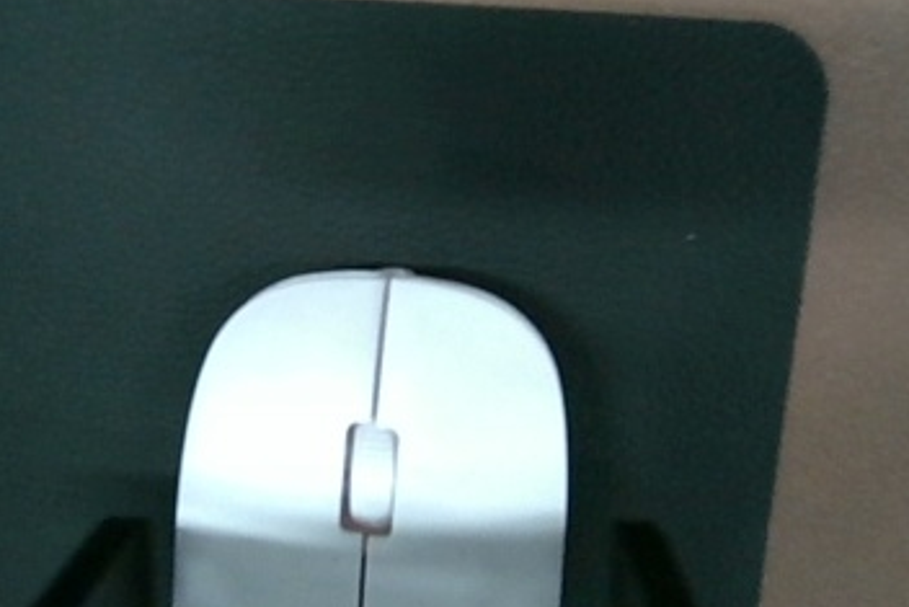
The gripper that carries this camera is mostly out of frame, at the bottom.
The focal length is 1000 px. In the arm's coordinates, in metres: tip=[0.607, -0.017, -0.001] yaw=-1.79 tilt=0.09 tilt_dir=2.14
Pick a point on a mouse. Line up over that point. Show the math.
Mouse: pixel (373, 528)
Where the gripper would land: (379, 596)
Offset right in the picture ≈ 0.001 m
Offset up in the picture ≈ 0.019 m
Picture right, in the arm's axes = (cos(yaw), sin(yaw)) = (cos(-1.79), sin(-1.79)) = (-0.217, -0.976)
Picture up, in the arm's axes = (-sin(yaw), cos(yaw)) = (0.976, -0.217)
Move = offset right * picture right + offset up * picture up = 0.001 * (-0.217, -0.976) + 0.019 * (0.976, -0.217) = (0.018, -0.005) m
Goal = tip + move = (0.607, -0.017) + (0.018, -0.005) = (0.625, -0.022) m
Length of the move = sqrt(0.018^2 + (-0.005)^2) = 0.019 m
Already lined up (within 0.02 m)? 0.019 < 0.02, so yes
